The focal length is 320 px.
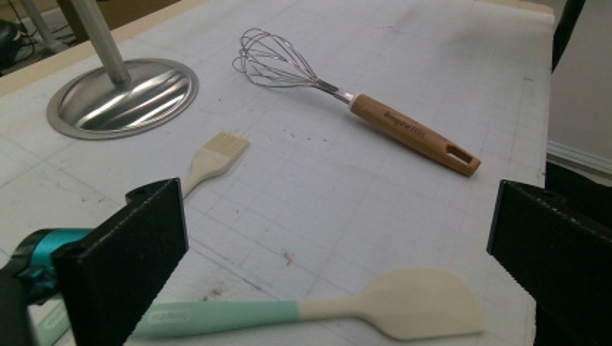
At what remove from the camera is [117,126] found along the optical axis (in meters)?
0.291

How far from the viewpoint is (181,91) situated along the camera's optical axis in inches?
13.21

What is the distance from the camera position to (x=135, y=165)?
265 mm

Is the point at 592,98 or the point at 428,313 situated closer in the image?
the point at 428,313

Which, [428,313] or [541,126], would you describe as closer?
[428,313]

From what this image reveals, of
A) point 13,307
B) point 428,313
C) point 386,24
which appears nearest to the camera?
point 13,307

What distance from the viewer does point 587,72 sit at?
1.031 m

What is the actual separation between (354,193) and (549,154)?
1.292 metres

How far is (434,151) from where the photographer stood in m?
0.264

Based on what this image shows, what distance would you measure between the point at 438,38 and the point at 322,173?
0.304 meters

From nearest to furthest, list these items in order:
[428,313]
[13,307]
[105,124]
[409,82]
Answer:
[13,307] → [428,313] → [105,124] → [409,82]

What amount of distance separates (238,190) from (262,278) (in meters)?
0.076

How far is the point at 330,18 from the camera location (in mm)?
479

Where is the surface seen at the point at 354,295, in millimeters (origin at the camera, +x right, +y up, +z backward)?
(29, -74, -192)

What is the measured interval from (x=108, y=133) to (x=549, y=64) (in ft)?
1.643

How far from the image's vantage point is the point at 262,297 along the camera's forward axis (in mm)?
192

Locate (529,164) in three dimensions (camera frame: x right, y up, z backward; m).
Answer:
(0.193, 0.008, -0.272)

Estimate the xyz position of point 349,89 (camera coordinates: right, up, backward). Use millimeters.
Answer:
(48, 91, -347)

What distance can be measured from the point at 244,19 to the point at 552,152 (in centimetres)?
126.2

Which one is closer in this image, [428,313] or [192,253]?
[428,313]

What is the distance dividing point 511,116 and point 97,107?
1.349 ft

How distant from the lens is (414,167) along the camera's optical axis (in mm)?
268

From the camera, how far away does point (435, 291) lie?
194 millimetres
